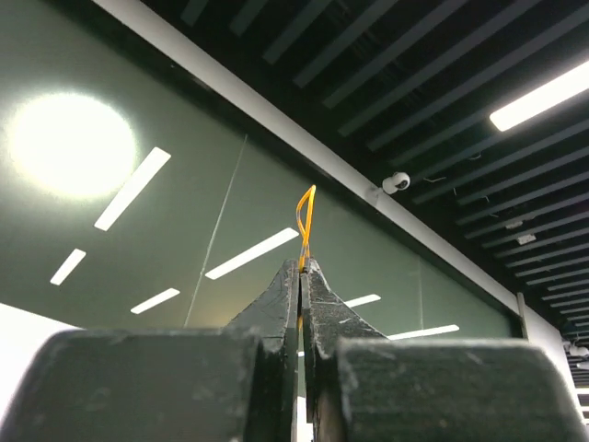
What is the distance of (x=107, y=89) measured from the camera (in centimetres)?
105.2

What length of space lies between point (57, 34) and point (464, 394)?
132.1cm

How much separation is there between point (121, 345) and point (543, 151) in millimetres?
1942

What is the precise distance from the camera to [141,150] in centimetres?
105.9

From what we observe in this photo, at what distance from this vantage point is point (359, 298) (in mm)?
1576

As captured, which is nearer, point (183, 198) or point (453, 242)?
point (183, 198)

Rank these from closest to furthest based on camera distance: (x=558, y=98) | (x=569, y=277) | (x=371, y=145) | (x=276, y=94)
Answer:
(x=558, y=98)
(x=276, y=94)
(x=371, y=145)
(x=569, y=277)

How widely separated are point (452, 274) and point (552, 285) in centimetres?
86.2

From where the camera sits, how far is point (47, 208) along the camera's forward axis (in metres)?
0.847

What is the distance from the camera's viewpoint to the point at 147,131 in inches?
43.07

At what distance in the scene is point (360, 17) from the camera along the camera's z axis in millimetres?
1188

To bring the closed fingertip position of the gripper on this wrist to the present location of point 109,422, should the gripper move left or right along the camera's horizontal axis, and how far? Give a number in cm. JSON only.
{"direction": "left", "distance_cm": 1.7}

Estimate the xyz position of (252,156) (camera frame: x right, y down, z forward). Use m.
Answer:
(-0.176, -0.247, 1.358)

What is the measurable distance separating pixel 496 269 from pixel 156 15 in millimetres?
2328

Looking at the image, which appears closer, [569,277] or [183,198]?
[183,198]

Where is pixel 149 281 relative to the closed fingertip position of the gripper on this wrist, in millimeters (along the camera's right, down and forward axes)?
(-399, 140, 803)

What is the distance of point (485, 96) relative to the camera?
4.586ft

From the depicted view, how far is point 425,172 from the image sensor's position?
5.717 feet

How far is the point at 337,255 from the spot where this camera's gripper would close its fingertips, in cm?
143.5

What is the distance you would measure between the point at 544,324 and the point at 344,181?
2179 millimetres

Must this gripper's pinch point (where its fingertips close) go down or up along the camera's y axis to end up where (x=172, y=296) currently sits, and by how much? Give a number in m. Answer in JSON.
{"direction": "down", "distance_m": 0.187}

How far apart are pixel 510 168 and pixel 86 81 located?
1762 mm

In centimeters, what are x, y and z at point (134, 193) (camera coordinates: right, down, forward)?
(-46.1, -7.8, 100.3)

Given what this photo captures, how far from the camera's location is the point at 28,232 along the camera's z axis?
80.7cm

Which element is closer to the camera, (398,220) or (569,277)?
(398,220)

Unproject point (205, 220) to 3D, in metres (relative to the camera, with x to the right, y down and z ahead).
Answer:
(-0.294, -0.003, 1.130)

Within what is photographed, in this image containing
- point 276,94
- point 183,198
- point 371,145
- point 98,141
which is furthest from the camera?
point 371,145
